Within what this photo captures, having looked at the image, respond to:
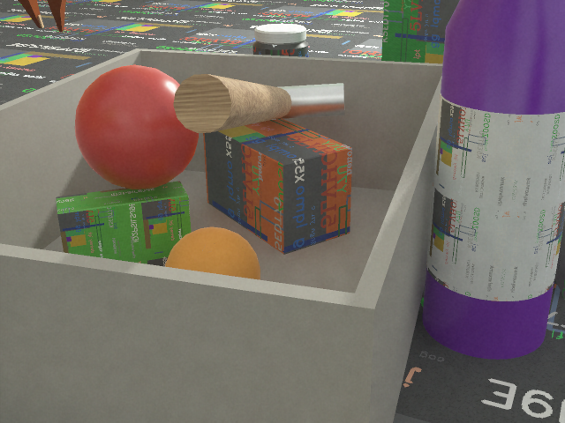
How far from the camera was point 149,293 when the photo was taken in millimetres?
275

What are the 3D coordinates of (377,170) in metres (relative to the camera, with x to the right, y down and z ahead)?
(0.087, -0.038, 0.646)

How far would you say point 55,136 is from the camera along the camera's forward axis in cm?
55.0

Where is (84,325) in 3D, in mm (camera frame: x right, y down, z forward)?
(-82, 47, 291)

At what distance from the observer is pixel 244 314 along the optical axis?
0.265 meters

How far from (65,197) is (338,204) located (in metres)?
0.206

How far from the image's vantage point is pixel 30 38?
1.391m

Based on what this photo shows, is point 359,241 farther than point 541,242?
Yes

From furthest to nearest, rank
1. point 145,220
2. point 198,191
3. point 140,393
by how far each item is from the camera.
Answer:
point 198,191 → point 145,220 → point 140,393

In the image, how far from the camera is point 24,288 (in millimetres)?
293

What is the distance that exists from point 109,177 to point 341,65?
25.9 cm

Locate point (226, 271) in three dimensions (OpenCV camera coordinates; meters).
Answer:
(-0.033, 0.035, 0.414)

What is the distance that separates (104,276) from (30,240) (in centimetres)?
28.3

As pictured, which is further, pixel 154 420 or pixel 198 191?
pixel 198 191

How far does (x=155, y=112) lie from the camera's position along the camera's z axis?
425mm

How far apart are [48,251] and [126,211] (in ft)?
0.519

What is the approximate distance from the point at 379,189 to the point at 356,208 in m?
0.048

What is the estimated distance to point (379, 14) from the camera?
1608 millimetres

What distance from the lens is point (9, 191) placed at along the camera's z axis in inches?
19.84

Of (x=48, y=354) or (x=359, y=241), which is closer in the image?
(x=48, y=354)

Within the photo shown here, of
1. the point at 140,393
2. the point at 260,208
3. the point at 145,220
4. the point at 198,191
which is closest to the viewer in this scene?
the point at 140,393

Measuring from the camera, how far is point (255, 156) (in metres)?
0.536

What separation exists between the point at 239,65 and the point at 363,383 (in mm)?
435
